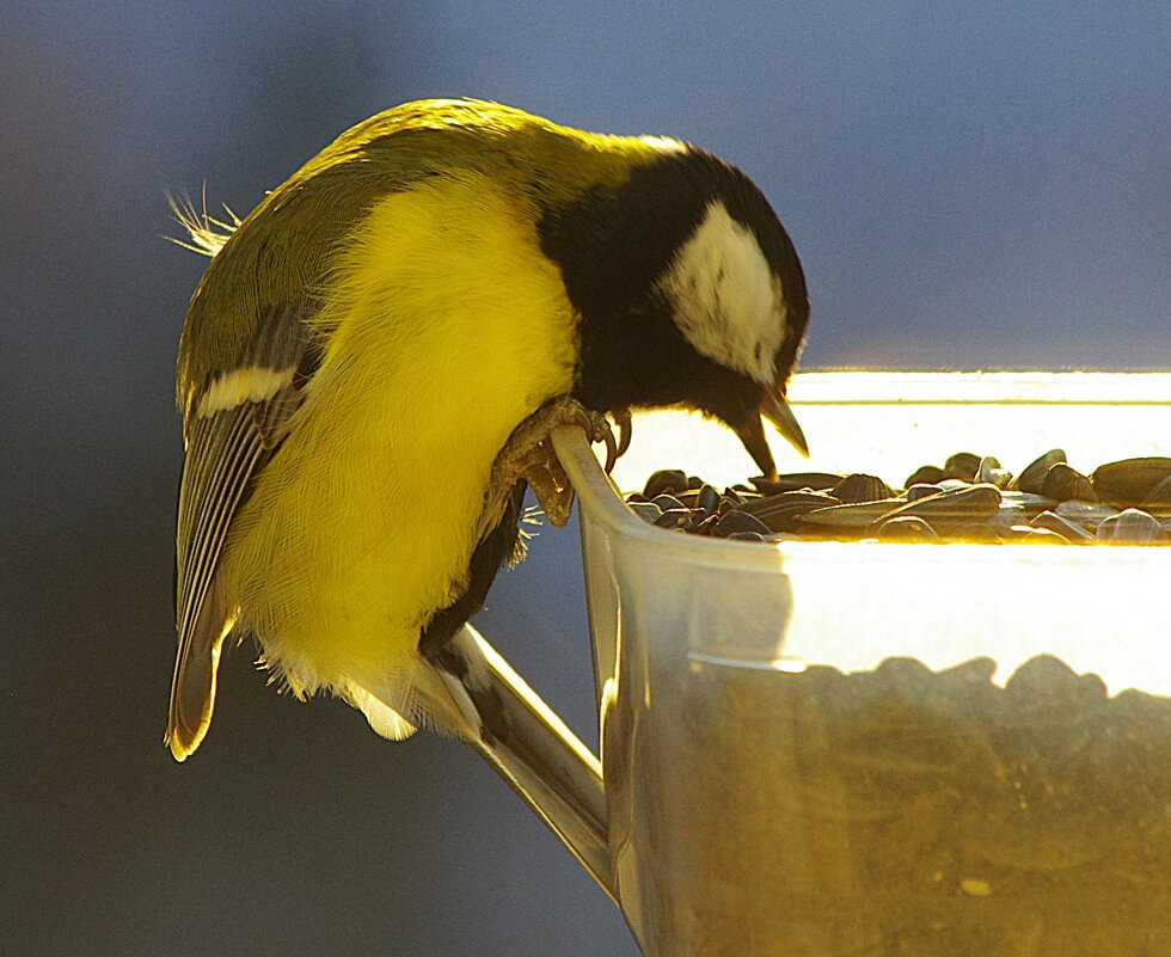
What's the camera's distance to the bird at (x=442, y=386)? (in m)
0.24 meters
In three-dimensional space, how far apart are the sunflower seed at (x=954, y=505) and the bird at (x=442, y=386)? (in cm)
6 centimeters
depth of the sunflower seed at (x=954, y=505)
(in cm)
21 centimeters
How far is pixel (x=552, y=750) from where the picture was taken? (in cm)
24 centimeters
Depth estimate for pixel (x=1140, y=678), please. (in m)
0.17 meters
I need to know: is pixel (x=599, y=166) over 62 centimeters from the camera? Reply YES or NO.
NO
